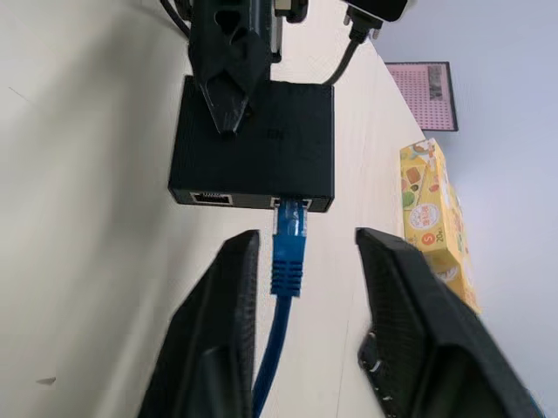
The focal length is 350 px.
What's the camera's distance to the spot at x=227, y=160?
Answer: 11.8 cm.
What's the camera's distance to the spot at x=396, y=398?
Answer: 7.1 cm.
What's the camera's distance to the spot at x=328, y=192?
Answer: 12.1 cm.
